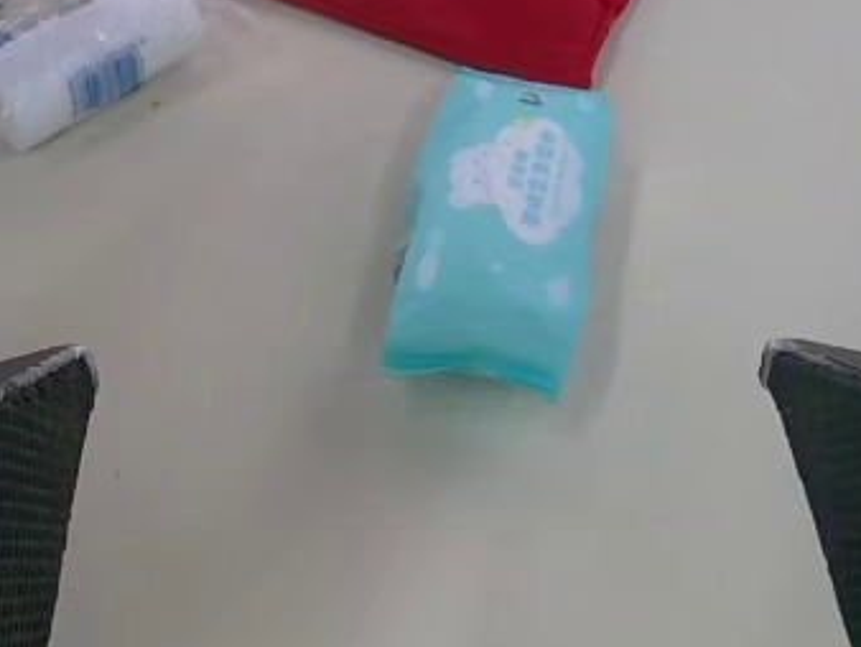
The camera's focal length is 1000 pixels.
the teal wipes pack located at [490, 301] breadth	4 centimetres
